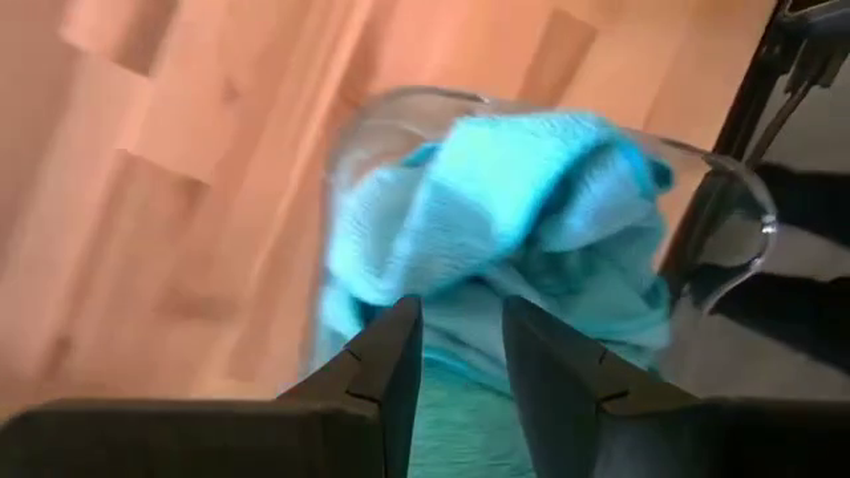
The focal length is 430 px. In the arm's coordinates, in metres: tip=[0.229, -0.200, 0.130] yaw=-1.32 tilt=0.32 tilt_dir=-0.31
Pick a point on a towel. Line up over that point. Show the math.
Towel: at (511, 213)
Going straight down, the gripper lands at: (441, 292)
Error right in the picture ≈ 0.017 m
Error up in the picture ≈ 0.027 m
Picture right, in the arm's axes = (cos(yaw), sin(yaw)) = (cos(-1.32), sin(-1.32)) = (0.248, -0.969)
Picture up, in the arm's axes = (-sin(yaw), cos(yaw)) = (0.969, 0.248)
Move = error right * picture right + error up * picture up = 0.017 * (0.248, -0.969) + 0.027 * (0.969, 0.248) = (0.030, -0.010) m
New position = tip + move = (0.229, -0.200) + (0.030, -0.010) = (0.259, -0.210) m
Length of the move = sqrt(0.030^2 + (-0.010)^2) = 0.032 m
Already lined up (within 0.02 m)? 0.032 >= 0.02, so no
